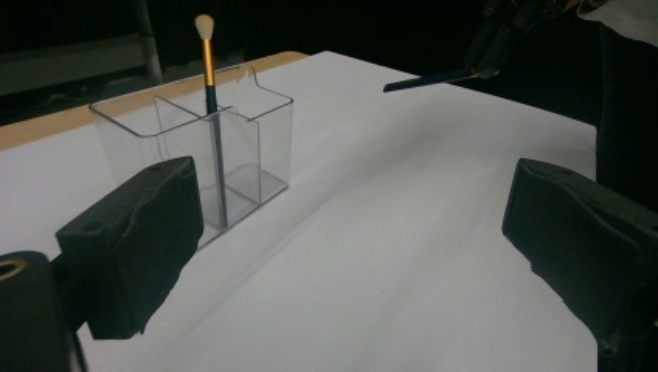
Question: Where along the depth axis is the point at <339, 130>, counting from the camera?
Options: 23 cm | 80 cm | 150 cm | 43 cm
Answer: 43 cm

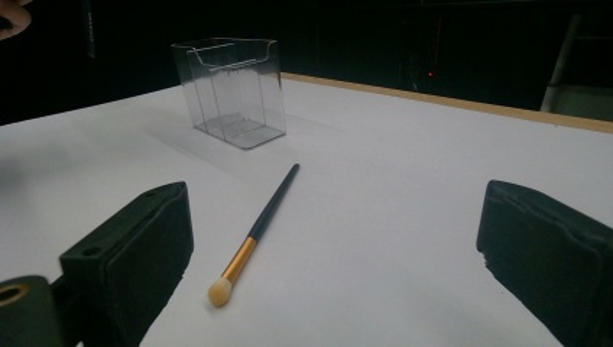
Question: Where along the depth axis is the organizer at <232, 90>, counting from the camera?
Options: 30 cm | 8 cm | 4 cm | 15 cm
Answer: 30 cm

